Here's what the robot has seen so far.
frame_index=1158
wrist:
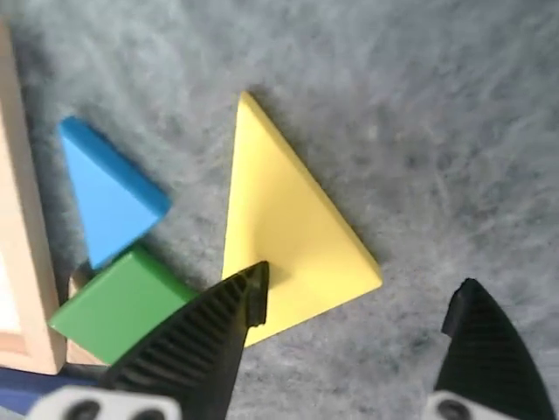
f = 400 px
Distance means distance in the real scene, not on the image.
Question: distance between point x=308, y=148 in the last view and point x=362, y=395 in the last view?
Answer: Somewhere around 109 mm.

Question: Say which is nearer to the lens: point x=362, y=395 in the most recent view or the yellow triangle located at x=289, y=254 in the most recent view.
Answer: The yellow triangle located at x=289, y=254 in the most recent view, I think.

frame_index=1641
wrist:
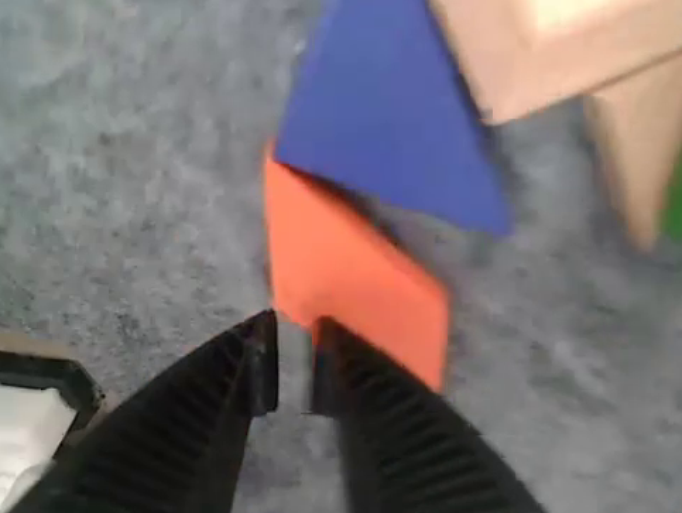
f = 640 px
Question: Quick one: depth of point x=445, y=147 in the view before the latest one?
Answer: Around 99 mm.

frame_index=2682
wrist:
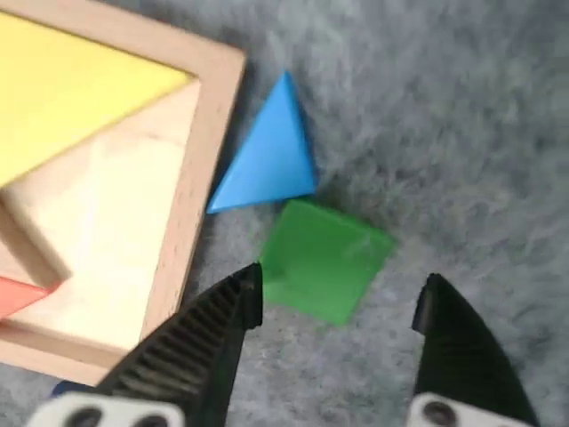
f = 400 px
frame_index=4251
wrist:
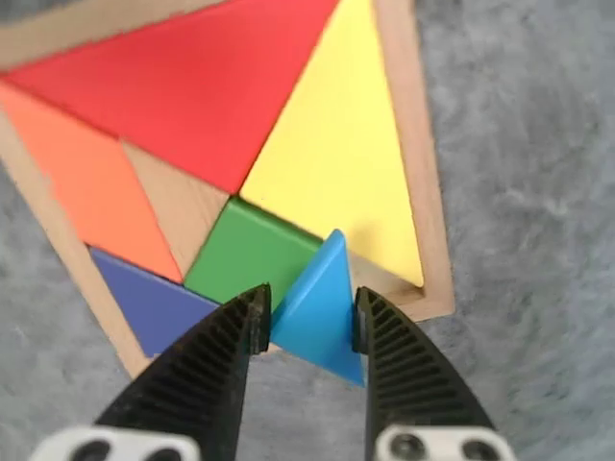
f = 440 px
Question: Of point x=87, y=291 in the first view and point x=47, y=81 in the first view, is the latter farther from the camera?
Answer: nope

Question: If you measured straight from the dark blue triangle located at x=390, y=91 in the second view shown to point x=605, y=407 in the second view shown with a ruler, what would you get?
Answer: Somewhere around 96 mm.

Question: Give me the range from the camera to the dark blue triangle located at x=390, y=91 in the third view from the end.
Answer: 116 mm.

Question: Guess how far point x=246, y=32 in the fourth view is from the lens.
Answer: It's about 115 mm away.

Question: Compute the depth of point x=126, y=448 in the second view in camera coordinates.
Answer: Roughly 90 mm from the viewpoint.

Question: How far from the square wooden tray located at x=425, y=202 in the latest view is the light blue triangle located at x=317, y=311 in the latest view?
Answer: It's about 56 mm.

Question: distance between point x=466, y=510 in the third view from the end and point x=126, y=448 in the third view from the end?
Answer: That's roughly 46 mm.

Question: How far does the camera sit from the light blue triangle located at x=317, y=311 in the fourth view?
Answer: About 117 mm.

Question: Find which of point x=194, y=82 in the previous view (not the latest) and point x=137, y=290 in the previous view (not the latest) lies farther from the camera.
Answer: Point x=137, y=290 in the previous view (not the latest) is the more distant one.

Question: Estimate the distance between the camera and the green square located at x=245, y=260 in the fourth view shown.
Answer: Roughly 147 mm from the viewpoint.

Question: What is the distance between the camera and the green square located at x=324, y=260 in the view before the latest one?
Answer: Estimated at 124 mm.

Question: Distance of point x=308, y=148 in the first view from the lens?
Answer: It's about 100 mm away.

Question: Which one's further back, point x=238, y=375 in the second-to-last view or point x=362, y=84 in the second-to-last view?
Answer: It would be point x=238, y=375 in the second-to-last view.

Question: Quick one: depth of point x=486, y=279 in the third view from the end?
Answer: Its depth is about 142 mm.

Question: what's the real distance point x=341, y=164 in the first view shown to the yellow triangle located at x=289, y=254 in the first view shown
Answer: They're about 33 mm apart.

